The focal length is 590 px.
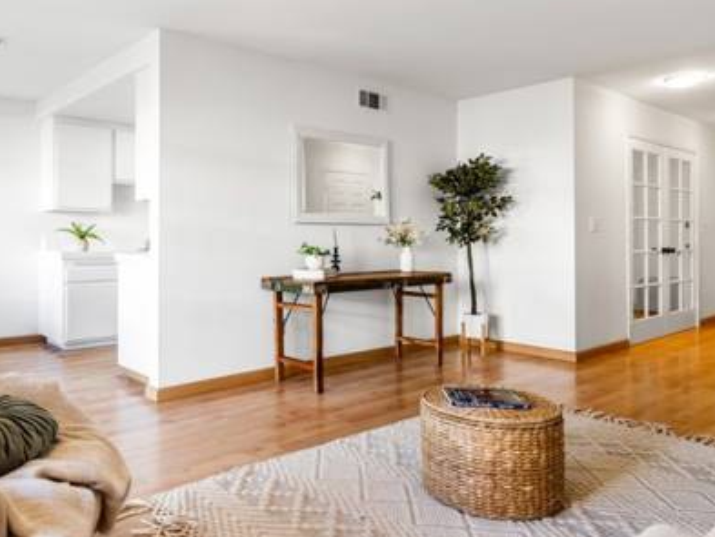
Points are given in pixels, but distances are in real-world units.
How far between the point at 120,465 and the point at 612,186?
16.7 ft

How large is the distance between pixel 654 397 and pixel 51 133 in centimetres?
513

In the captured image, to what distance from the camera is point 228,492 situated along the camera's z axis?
2.34m

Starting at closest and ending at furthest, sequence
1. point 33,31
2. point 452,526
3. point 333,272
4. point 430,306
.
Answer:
point 452,526 → point 33,31 → point 333,272 → point 430,306

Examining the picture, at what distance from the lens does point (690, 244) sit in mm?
7029

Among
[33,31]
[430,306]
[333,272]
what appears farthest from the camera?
[430,306]

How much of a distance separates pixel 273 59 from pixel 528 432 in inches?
122

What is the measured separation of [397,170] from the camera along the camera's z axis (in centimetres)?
525

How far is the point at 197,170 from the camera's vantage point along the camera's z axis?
3737mm

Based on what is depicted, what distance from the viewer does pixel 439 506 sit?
2.35 meters

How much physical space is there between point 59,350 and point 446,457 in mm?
3957

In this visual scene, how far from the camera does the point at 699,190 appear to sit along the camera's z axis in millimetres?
7276

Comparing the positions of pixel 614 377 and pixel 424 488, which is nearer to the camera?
pixel 424 488

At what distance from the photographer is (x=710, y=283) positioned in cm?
756

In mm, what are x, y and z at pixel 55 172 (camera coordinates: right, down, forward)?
(-2817, -898, 5065)

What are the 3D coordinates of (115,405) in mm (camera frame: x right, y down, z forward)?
(-1481, 823, 3440)

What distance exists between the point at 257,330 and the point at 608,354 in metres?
3.11

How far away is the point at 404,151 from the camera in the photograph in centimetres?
532

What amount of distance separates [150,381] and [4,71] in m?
2.78

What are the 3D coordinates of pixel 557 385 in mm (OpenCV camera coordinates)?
(1290, 768, 4361)

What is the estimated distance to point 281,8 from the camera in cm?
329

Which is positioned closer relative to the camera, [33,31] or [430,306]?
[33,31]

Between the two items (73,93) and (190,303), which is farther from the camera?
(73,93)
